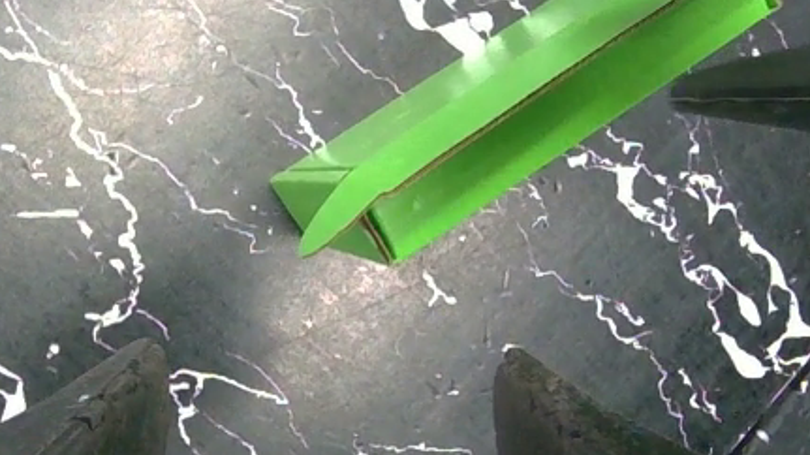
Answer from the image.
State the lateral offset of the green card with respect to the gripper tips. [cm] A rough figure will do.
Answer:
About 3 cm to the right, I think.
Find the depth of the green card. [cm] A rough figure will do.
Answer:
18 cm or so.
